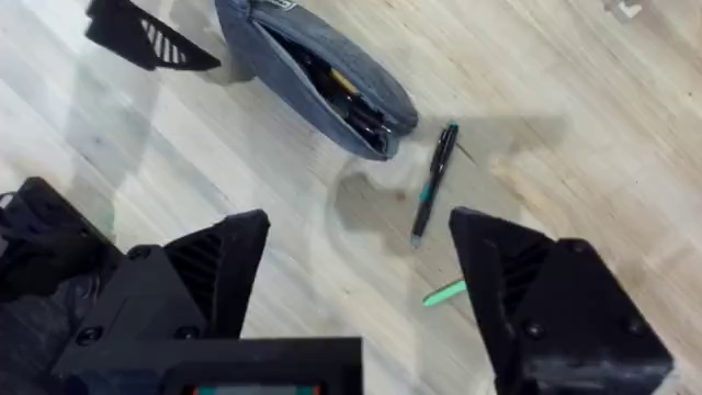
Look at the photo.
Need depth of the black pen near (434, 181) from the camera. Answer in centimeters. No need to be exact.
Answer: 44 cm
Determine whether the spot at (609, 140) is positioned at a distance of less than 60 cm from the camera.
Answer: yep
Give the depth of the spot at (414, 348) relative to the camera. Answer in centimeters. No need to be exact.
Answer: 47 cm
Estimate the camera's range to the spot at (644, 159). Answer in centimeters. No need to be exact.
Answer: 42 cm
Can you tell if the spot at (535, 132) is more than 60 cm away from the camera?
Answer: nope
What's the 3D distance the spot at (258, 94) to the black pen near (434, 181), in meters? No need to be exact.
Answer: 0.22 m
